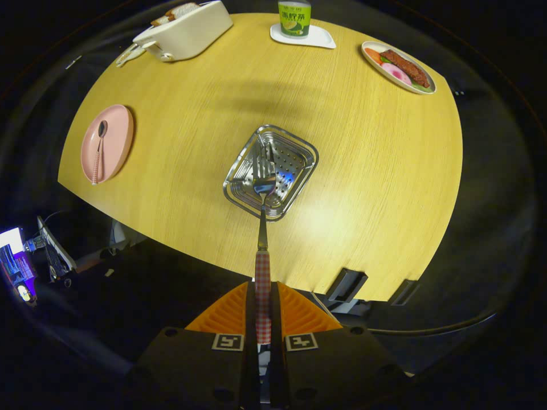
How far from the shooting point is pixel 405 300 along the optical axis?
0.903 feet

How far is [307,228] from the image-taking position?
0.932 feet

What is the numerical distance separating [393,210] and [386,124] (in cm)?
16.2

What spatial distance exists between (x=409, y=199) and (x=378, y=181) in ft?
0.237

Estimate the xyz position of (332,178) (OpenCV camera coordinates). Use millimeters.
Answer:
(88, -46, 266)

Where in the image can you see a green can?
(294, 17)

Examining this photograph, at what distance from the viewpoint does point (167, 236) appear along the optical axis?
0.983ft

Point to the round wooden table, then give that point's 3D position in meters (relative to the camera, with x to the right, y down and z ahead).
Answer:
(380, 188), at (0.168, -0.032, 0.259)

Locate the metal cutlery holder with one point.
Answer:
(294, 149)

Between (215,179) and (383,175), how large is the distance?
0.264 metres

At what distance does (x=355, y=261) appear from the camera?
0.285m

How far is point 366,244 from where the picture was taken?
27.8 cm

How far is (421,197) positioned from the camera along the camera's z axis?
0.814ft

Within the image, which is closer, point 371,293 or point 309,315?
point 309,315

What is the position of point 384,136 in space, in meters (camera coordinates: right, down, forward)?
(0.177, -0.126, 0.239)

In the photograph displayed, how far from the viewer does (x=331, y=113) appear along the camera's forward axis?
0.245m

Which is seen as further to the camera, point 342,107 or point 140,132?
point 140,132

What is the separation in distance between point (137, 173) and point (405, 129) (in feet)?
1.628

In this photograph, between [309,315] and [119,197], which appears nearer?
[309,315]

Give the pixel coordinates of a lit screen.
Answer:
(12,259)

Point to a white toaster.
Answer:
[186,31]

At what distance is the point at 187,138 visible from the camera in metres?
0.276

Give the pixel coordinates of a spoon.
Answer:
[98, 151]
